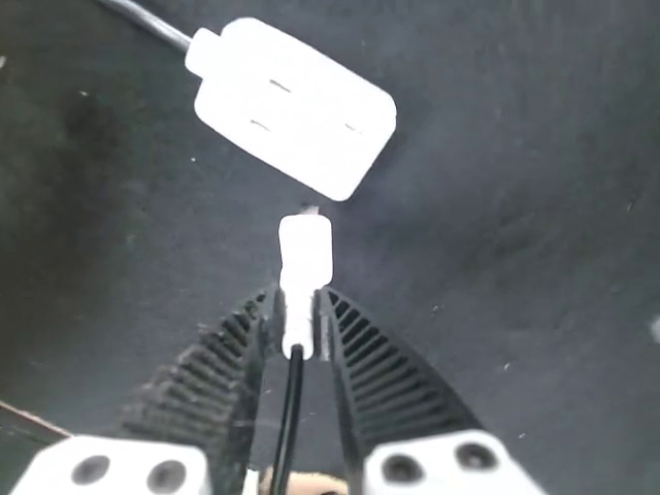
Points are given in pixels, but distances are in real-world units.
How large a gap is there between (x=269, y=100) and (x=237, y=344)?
6.2 cm

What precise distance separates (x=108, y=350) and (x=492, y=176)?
162 mm

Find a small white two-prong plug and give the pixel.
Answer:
[306, 263]

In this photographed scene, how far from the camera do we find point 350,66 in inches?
5.27

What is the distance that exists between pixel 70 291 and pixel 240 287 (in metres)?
0.066

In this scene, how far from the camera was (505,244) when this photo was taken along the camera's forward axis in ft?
0.520

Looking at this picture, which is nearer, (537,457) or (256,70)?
(256,70)

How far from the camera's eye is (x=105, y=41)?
0.134 meters

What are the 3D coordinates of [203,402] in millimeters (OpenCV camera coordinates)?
(-22, 30, 87)

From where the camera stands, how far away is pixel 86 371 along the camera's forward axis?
200mm

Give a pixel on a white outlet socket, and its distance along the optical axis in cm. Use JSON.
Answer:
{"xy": [294, 108], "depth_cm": 12.0}

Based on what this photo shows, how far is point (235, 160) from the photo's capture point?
15.0 cm

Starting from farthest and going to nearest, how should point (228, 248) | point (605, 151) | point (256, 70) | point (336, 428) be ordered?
1. point (336, 428)
2. point (228, 248)
3. point (605, 151)
4. point (256, 70)

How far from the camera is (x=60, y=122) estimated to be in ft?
0.481

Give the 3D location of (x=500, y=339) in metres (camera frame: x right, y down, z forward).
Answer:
(0.067, 0.037, 0.178)

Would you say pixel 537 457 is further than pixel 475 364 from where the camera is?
Yes

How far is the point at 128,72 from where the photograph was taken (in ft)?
0.454

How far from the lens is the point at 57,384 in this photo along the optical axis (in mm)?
204
